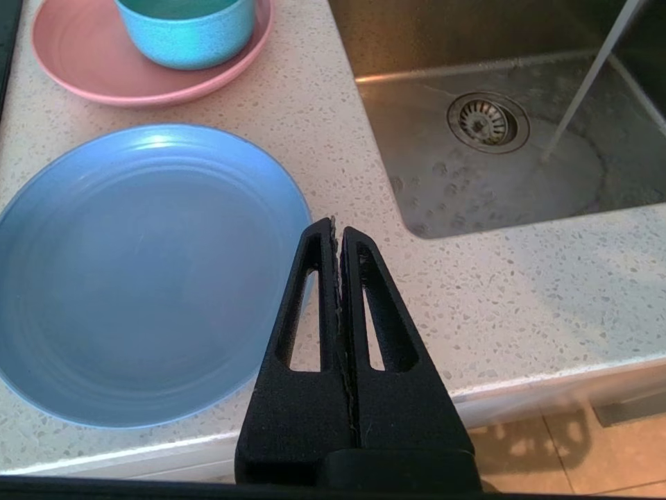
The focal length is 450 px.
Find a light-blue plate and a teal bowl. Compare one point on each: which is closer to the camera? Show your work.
Light-blue plate: at (135, 264), depth ~ 29.7 cm
Teal bowl: at (191, 33), depth ~ 33.7 cm
Compare the depths: 29.7 < 33.7
Closer: light-blue plate
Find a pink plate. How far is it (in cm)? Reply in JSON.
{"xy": [89, 56], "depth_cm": 38.9}
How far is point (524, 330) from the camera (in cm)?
27.8
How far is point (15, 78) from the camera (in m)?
0.384
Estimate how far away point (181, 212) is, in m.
0.313
